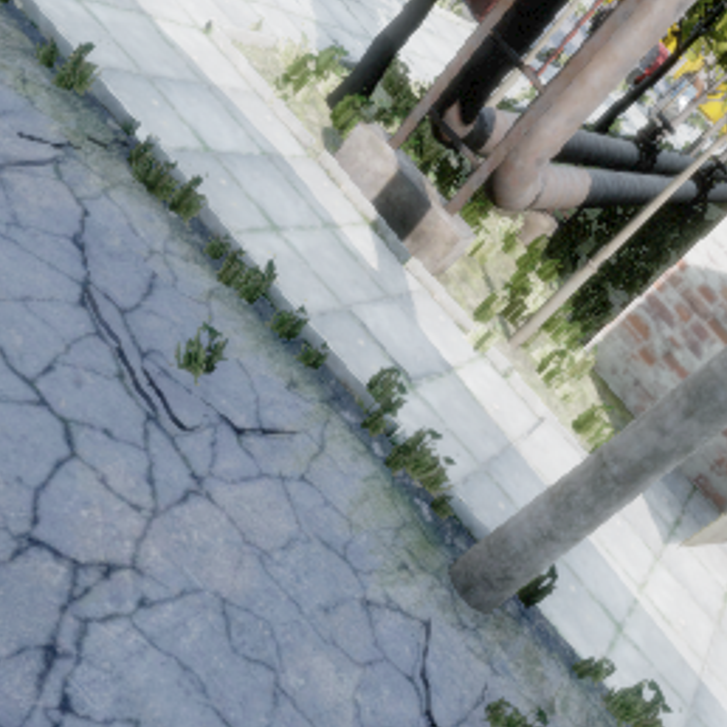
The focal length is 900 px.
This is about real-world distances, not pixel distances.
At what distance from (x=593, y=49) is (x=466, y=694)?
22.9 feet

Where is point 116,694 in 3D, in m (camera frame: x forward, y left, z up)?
(4.16, 1.21, -1.61)

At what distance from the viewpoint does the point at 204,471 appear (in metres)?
5.81

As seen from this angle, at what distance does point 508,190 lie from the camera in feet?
37.4

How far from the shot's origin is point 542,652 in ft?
22.2

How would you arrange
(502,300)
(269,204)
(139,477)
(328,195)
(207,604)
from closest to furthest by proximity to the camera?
(207,604) < (139,477) < (269,204) < (328,195) < (502,300)

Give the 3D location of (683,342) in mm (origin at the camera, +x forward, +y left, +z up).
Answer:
(12390, -4272, 197)

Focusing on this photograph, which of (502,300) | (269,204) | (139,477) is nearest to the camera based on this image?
(139,477)

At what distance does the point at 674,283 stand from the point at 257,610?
8.90 metres

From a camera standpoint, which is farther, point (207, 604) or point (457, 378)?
point (457, 378)

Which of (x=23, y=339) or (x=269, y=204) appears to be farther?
(x=269, y=204)

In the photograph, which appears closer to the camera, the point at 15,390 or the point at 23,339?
the point at 15,390

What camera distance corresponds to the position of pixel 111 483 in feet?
17.0

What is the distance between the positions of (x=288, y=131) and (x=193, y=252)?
3878 mm

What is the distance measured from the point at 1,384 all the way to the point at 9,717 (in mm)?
2091

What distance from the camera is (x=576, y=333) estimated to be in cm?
1323

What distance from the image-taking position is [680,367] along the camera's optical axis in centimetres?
1244

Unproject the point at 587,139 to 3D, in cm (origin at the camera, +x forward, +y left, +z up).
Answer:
(1718, -396, 375)

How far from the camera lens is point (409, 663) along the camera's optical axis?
5.76 meters

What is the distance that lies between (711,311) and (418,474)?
6.37 meters

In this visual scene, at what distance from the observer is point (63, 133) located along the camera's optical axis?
25.2 feet

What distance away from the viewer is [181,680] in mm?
4466

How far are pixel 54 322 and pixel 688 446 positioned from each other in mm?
4153
